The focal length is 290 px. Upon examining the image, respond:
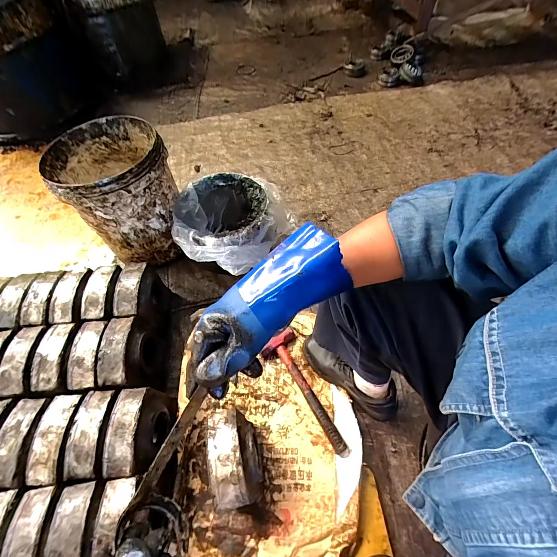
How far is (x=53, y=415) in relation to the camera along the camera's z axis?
58.5cm

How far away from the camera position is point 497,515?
0.212 meters

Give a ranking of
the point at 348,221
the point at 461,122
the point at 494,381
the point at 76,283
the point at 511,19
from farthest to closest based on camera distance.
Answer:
the point at 511,19
the point at 461,122
the point at 348,221
the point at 76,283
the point at 494,381

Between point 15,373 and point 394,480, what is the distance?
0.847m

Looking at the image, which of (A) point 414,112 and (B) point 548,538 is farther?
(A) point 414,112

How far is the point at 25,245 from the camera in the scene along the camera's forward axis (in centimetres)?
103.4

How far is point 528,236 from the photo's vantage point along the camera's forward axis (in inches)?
9.61

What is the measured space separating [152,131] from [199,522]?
0.961m

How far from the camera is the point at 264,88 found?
1301 millimetres

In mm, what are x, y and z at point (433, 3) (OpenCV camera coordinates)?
(589, -1041, 1108)

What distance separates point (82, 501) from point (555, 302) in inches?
28.40

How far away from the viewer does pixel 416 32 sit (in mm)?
1139

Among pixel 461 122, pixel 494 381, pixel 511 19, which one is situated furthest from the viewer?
pixel 511 19

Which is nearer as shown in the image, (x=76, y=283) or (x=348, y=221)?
(x=76, y=283)

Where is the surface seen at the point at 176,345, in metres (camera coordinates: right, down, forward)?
(-0.291, 0.190, 0.831)

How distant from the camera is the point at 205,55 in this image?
1.527 m

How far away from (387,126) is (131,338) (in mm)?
1128

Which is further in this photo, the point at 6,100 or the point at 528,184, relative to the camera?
the point at 6,100

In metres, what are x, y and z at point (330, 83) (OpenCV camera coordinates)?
(0.214, -0.798, 1.197)

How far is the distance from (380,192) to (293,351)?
24.76 inches

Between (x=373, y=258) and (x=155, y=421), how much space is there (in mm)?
541

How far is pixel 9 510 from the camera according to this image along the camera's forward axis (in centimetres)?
50.3

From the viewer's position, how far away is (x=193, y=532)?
59.6cm
